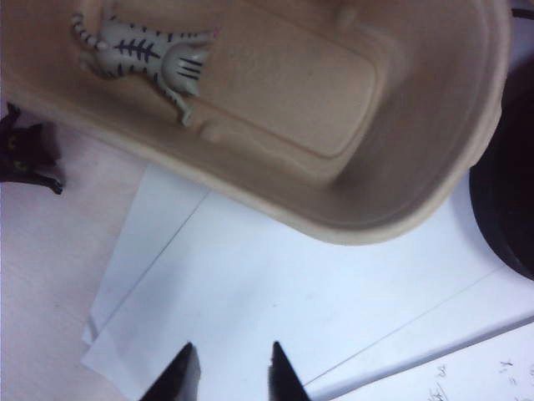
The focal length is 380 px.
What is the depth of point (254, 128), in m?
0.175
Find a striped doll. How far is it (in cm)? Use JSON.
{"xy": [146, 50], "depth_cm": 16.0}
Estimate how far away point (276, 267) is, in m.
0.182
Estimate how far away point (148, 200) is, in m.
0.179
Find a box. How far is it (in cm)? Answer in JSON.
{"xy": [400, 225], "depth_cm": 13.3}
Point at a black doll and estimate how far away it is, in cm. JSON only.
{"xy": [20, 149], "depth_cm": 17.0}
